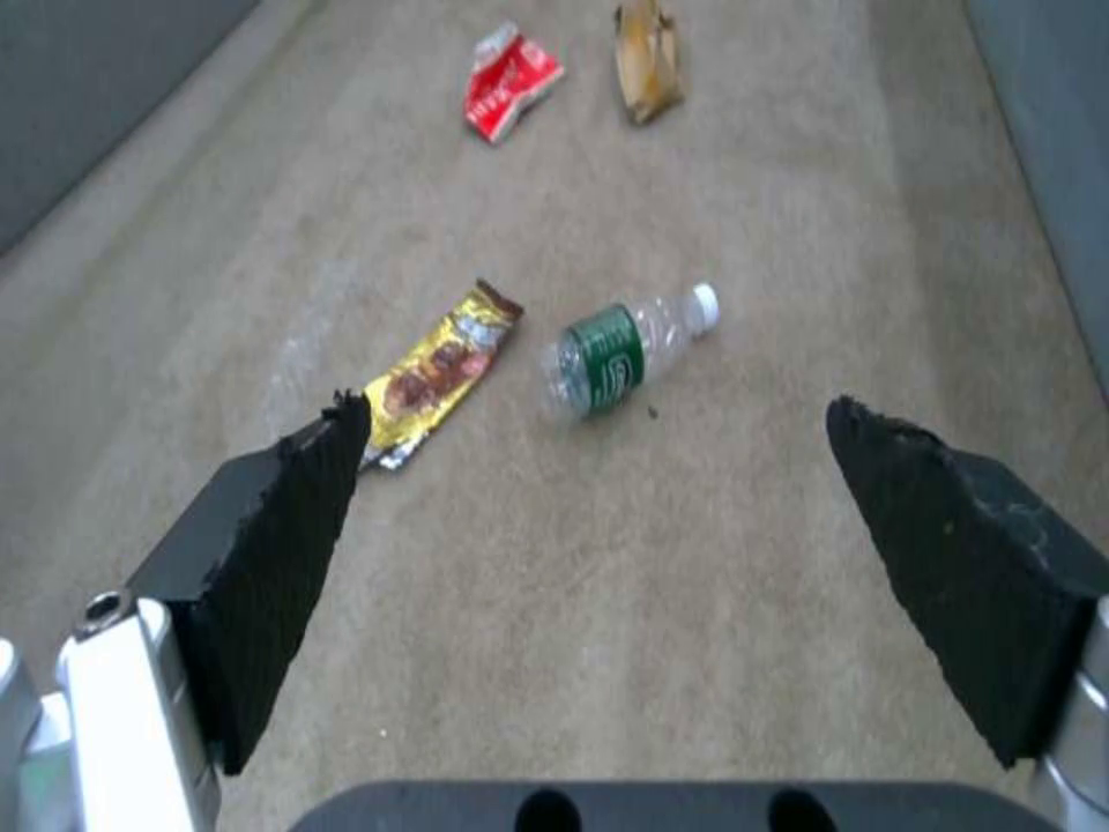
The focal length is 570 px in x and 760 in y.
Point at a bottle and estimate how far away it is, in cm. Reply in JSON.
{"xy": [622, 348], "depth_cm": 46.5}
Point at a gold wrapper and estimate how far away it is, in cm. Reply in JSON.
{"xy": [414, 396], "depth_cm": 53.1}
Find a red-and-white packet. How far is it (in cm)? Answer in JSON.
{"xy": [514, 73], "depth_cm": 79.6}
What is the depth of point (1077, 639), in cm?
7.3
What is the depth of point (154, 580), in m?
0.073
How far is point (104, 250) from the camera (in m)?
0.745
